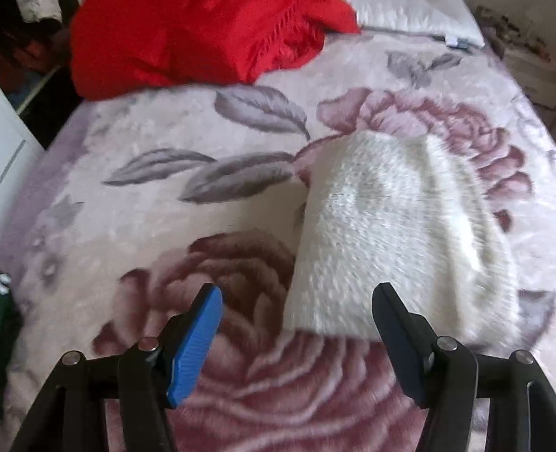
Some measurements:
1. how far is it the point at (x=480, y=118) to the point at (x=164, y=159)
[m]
It comes to 0.675 m.
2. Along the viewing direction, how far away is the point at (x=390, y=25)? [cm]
Roughly 65.5 cm from the viewpoint.
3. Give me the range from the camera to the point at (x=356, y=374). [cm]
The depth is 28.6 cm.
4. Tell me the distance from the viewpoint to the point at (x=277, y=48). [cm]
Its depth is about 57.2 cm.
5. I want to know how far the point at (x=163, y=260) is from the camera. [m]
Roughly 0.384 m from the viewpoint.
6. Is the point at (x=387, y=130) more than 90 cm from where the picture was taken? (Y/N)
N
